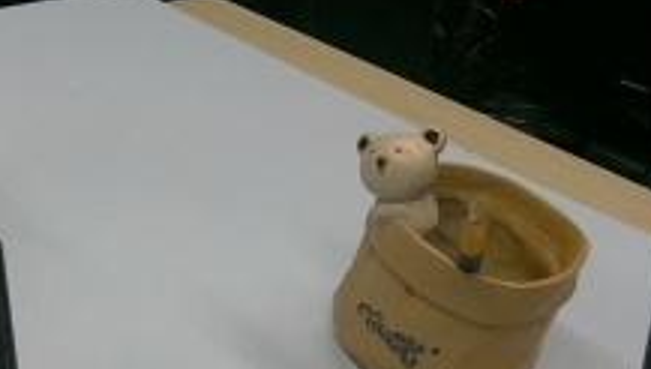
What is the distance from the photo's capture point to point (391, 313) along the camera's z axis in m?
0.243

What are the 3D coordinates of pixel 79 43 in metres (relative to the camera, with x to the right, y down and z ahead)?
(-0.202, -0.116, 0.527)

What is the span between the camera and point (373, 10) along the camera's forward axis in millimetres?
1695

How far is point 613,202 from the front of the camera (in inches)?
18.09

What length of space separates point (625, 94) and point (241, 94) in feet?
6.071

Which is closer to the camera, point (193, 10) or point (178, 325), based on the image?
point (178, 325)

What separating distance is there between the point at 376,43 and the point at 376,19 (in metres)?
0.062

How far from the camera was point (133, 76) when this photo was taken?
0.487m

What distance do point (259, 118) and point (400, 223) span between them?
0.796 ft

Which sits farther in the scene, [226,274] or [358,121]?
[358,121]

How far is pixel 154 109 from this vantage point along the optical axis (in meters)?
0.448

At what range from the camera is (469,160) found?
438mm

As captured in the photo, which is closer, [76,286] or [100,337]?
[100,337]

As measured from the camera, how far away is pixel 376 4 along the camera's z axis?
168.5 centimetres

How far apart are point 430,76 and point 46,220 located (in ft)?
5.336

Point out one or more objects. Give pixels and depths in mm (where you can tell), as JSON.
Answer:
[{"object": "pencil", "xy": [469, 235]}, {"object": "small bear", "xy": [400, 172], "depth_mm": 227}]

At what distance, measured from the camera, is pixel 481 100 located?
2.076m

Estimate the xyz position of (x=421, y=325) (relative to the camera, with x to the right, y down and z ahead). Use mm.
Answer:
(34, 51, 234)
